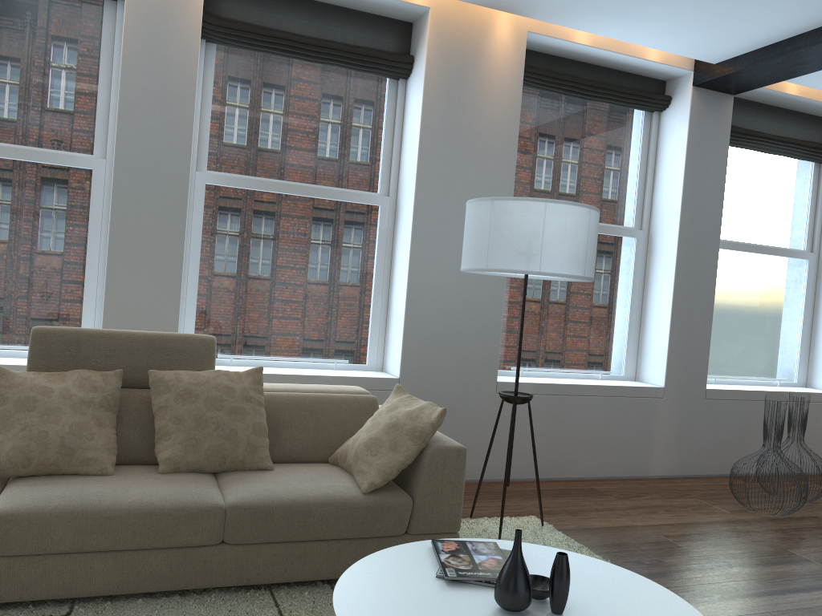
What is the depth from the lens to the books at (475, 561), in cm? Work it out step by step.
Edges: (432, 546), (509, 551)
Actual size across the view ~ 23.8 cm
Size in the image = sqrt((509 - 432)**2 + (551 - 546)**2) = 77 px
Focal length ~ 710 px
Depth = focal length * actual size / size in the image = 710 * 23.8 / 77 = 219.5 cm
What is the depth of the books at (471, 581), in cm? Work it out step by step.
Edges: (435, 574), (510, 551)
Actual size across the view ~ 24.3 cm
Size in the image = sqrt((510 - 435)**2 + (574 - 551)**2) = 78 px
Depth = focal length * actual size / size in the image = 710 * 24.3 / 78 = 221.2 cm
